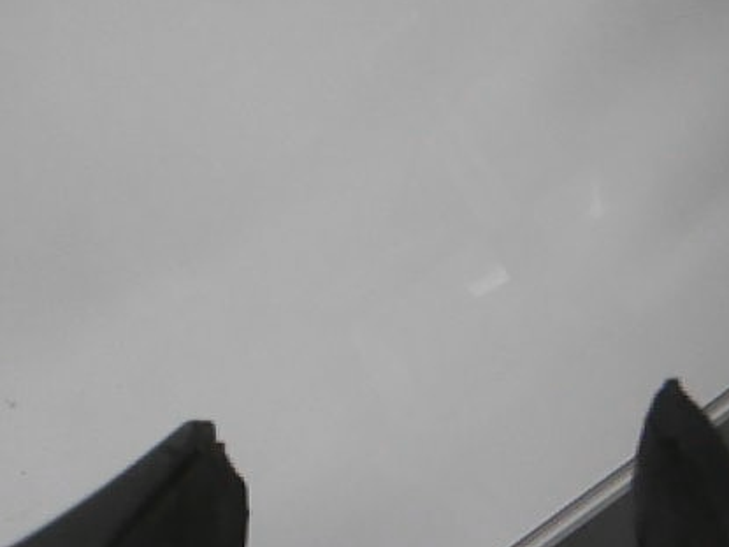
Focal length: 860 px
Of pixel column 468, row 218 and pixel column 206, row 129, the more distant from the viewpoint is pixel column 468, row 218.
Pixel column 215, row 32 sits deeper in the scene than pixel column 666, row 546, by 0.195 m.
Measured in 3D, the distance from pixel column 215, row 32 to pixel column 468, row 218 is 0.125 m.
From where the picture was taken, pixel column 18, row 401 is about 0.323 m away.
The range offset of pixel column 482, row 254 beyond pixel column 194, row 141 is 0.058 m.
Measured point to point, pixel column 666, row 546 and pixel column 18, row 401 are 0.274 m apart.
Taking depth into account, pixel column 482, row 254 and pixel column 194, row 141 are 0.129 m apart.
